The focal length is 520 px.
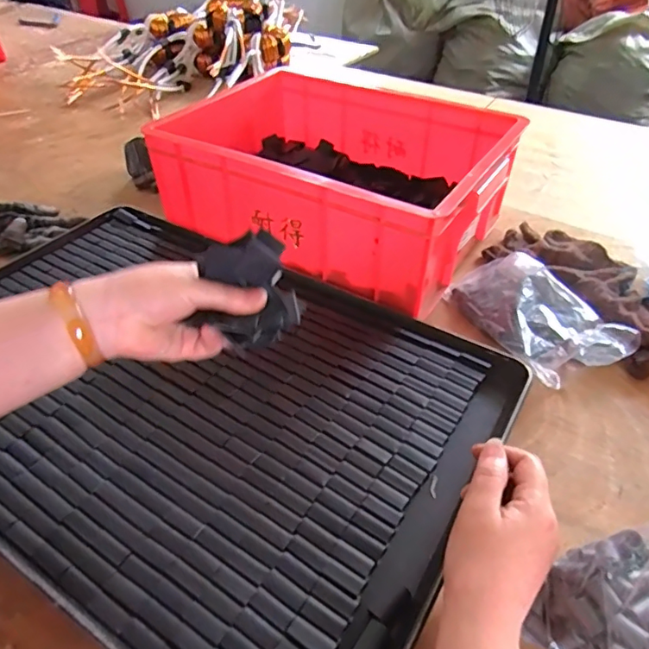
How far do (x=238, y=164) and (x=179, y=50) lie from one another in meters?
0.82

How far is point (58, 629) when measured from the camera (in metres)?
0.37

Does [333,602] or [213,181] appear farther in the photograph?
[213,181]

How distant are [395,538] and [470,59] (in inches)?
95.97

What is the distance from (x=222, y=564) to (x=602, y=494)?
1.044 ft

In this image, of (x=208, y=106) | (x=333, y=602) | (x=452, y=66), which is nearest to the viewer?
(x=333, y=602)

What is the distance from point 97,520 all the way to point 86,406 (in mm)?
119

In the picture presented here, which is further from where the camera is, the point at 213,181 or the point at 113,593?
the point at 213,181

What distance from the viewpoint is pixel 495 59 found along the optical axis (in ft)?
7.49

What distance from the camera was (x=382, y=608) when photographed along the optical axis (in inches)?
14.29

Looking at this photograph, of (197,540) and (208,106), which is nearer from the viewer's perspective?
(197,540)

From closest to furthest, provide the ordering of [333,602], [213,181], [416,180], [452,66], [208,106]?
[333,602], [213,181], [208,106], [416,180], [452,66]

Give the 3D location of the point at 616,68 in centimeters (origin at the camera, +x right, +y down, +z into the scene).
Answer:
(114.1, -100.0, 202.9)

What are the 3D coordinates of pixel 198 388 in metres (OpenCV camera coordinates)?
(-0.122, 0.062, 0.501)

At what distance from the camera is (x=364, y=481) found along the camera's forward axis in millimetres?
430

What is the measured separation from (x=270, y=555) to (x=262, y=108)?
2.112 ft

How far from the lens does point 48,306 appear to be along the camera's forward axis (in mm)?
344

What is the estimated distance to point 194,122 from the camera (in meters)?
0.71

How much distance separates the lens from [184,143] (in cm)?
62.3

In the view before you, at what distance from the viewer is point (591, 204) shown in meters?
0.83

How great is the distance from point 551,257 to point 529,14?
163.1 cm

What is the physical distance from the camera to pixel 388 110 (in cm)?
75.9

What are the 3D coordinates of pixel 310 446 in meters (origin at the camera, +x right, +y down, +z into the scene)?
(-0.012, 0.107, 0.454)
